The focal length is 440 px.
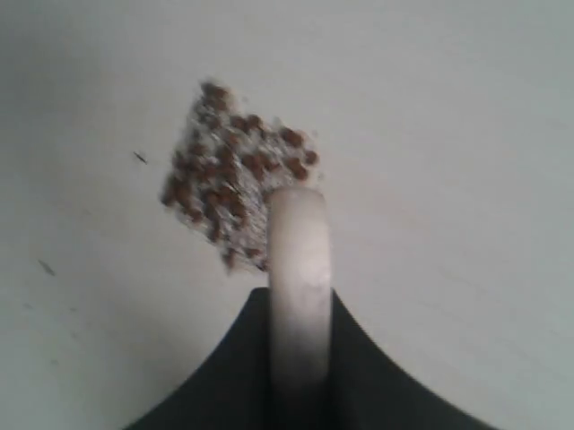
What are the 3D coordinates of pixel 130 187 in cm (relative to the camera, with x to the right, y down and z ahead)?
(-10.4, -0.7, 29.8)

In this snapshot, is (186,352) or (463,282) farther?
(186,352)

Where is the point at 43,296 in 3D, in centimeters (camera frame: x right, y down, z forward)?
(-17.1, 7.0, 31.6)

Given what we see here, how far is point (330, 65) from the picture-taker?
0.856ft

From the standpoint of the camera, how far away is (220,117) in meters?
0.278

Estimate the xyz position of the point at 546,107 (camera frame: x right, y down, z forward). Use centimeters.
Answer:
(13.4, -4.6, 22.8)

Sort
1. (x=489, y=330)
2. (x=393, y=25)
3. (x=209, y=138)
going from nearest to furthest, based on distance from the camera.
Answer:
(x=489, y=330) < (x=393, y=25) < (x=209, y=138)

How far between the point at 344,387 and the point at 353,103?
0.205 m

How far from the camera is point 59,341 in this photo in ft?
1.019

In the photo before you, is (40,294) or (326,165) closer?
(326,165)

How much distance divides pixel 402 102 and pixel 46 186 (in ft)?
0.820

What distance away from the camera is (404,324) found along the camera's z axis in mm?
243

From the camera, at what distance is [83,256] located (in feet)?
1.010

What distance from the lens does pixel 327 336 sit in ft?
0.284

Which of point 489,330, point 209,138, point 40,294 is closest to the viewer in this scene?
point 489,330

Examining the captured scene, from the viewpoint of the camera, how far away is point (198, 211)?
0.917 feet

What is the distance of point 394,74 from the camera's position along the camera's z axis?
9.86 inches

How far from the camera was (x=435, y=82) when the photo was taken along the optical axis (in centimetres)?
24.4

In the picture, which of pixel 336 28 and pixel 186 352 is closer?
pixel 336 28

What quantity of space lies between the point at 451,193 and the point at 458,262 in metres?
0.037

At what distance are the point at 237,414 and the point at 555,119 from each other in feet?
0.750

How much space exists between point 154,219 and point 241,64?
11.6cm

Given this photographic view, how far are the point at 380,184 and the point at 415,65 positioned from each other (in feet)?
0.226
